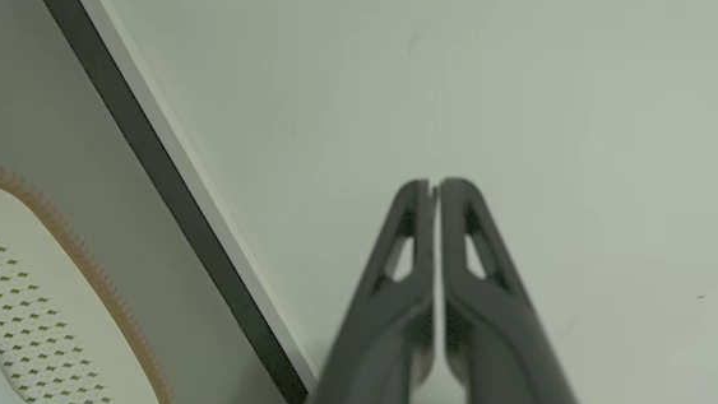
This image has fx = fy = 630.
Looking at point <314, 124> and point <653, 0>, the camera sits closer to point <653, 0>.
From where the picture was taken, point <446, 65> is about 24.4 in away.
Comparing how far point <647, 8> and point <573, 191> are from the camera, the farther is point <573, 191>.
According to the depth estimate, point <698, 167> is 24.7 in from the camera.
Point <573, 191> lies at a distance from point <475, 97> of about 6.2 in.
